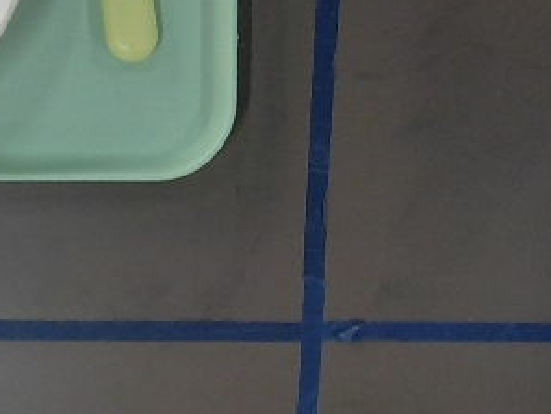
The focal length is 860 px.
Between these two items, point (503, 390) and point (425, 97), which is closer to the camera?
point (425, 97)

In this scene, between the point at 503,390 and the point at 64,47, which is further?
the point at 503,390

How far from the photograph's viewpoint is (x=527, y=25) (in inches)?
15.52

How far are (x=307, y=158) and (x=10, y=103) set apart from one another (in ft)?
0.43

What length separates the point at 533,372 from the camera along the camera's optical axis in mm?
421

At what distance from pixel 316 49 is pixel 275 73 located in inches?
0.80

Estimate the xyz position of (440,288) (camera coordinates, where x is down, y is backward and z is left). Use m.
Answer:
(0.038, -0.408, -0.077)

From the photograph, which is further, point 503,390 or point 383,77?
point 503,390

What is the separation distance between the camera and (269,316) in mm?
398

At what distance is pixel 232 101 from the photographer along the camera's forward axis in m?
0.37

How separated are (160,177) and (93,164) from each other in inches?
1.22

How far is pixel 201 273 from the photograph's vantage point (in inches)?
15.38

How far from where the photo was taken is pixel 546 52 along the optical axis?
1.304 ft

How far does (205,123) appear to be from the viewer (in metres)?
0.37

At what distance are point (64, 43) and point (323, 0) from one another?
0.11m

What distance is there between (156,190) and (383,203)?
0.337 feet

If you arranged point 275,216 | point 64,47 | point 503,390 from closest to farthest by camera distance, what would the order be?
point 64,47, point 275,216, point 503,390

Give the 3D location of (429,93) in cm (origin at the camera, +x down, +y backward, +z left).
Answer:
(-5.0, -39.3, -6.8)

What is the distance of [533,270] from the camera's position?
413mm

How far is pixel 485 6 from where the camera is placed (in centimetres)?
39.0

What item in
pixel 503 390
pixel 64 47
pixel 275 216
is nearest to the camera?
pixel 64 47

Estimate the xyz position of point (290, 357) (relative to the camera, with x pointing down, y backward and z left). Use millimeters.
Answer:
(71, -403, -7)

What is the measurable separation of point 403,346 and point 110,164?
0.16 meters
